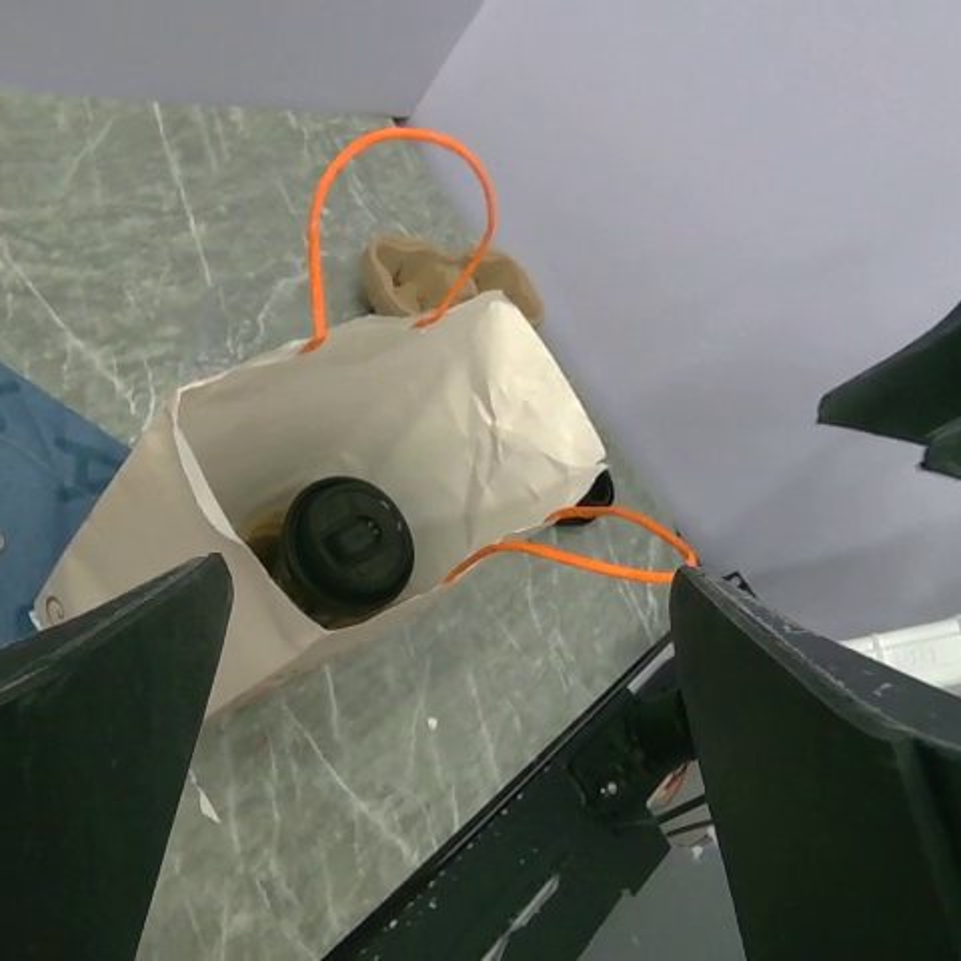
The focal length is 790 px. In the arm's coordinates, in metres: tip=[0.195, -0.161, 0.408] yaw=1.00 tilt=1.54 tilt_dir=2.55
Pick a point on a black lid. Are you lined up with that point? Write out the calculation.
Black lid: pixel (345, 539)
Going straight down, the gripper lands at: (47, 889)
Gap right in the picture ~ 0.088 m
Gap up in the picture ~ 0.188 m
Picture right, in the arm's axes = (cos(yaw), sin(yaw)) = (cos(1.00), sin(1.00)) = (0.540, 0.841)
Picture up, in the arm's axes = (-sin(yaw), cos(yaw)) = (-0.841, 0.540)
Move = gap right * picture right + gap up * picture up = 0.088 * (0.540, 0.841) + 0.188 * (-0.841, 0.540) = (-0.111, 0.176) m
Goal = tip + move = (0.195, -0.161) + (-0.111, 0.176) = (0.084, 0.015) m
Length of the move = sqrt((-0.111)**2 + 0.176**2) = 0.208 m
Lined up (within 0.02 m)? 0.208 >= 0.02, so no
